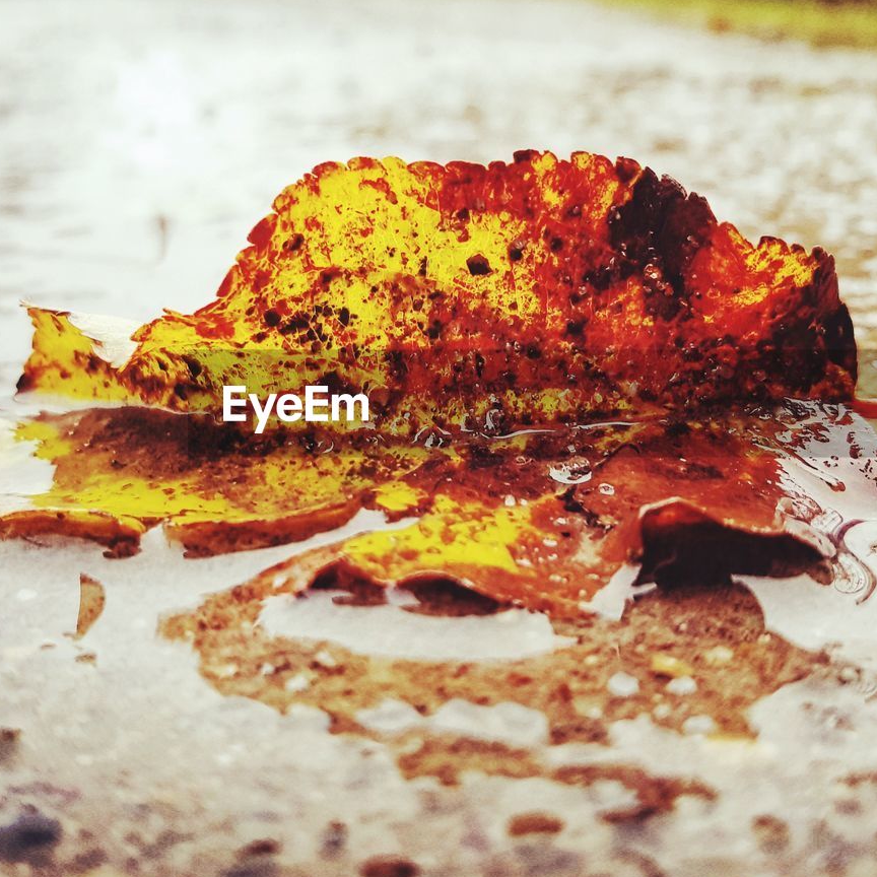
Question: Estimate depth: the wet leaf at (462,388). Tell me briefly.
Answer: The camera is 12.6 centimetres from the wet leaf at (462,388).

Question: What is the true length of the wet leaf at (462,388), not its size in pixels? Tell me briefly.
Answer: It's 6.5 centimetres long.

